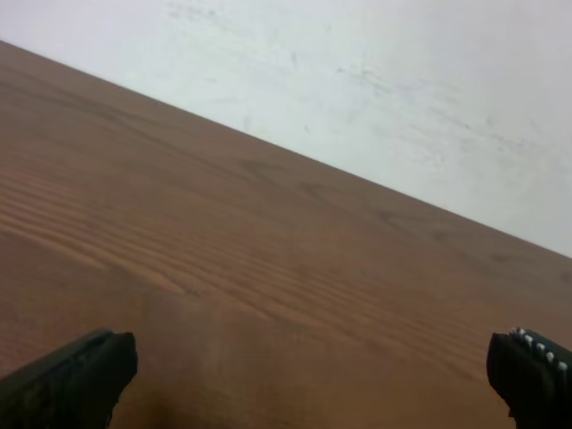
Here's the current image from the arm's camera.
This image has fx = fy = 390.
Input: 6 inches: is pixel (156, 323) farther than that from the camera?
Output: Yes.
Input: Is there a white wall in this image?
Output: Yes.
